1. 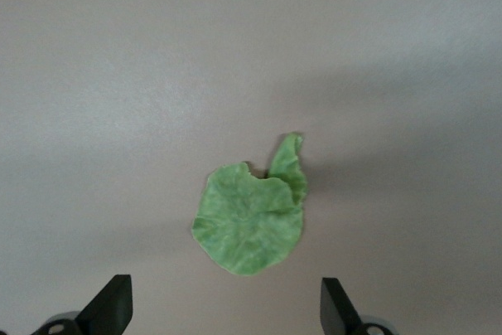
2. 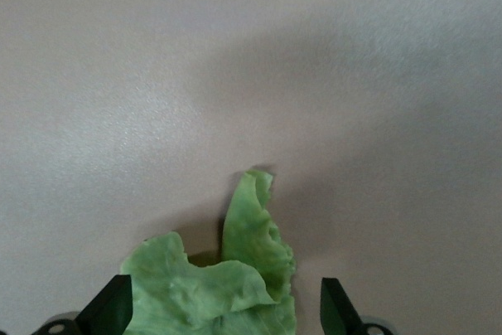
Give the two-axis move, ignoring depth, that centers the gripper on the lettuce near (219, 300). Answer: 0.3 cm left and 0.3 cm down, then it's aligned.
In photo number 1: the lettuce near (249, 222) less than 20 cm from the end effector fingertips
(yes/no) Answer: yes
